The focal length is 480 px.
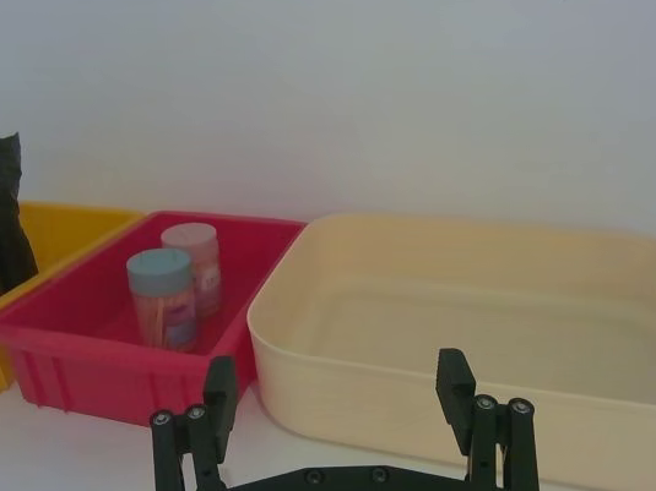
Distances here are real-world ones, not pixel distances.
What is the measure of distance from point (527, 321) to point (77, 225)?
48.2cm

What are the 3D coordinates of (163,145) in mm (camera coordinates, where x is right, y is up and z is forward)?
(-187, 114, 546)

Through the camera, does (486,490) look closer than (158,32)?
Yes

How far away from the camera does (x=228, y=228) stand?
1.665 ft

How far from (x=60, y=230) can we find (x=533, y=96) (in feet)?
1.69

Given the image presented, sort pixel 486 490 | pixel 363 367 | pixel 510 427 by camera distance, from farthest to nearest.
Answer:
1. pixel 363 367
2. pixel 510 427
3. pixel 486 490

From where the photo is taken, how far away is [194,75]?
19.96 inches

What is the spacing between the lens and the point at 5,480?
288mm

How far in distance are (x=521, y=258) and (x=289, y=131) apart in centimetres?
26.7

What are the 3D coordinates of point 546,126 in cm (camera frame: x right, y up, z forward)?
(20.6, 11.2, 45.9)

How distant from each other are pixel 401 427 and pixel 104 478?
0.19 meters

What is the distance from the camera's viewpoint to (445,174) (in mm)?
495

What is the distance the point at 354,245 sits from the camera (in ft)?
1.64

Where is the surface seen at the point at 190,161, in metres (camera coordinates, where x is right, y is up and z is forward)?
(-0.156, 0.096, 0.548)

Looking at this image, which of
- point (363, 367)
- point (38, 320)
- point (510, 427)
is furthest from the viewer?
point (38, 320)

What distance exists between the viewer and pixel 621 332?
1.437 feet

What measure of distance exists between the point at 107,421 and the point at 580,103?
0.48m

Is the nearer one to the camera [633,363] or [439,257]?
[633,363]

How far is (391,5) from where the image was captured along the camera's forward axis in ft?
1.46

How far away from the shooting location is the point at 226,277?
0.51 metres

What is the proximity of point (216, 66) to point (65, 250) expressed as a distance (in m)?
0.27

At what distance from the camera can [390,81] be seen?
47.1cm
